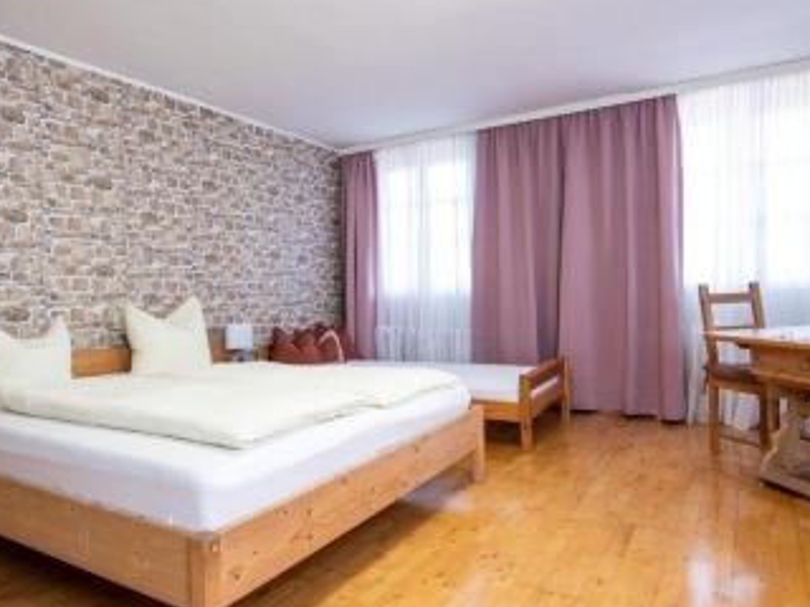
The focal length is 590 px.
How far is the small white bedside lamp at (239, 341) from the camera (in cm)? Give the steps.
Opposite edges: (239, 321), (239, 361)
Physical span ≈ 29.7 cm
Span in pixels = 361 − 321 = 40 px
Distance from the camera = focal length × physical span / span in pixels = 590 × 29.7 / 40 = 438.1 cm
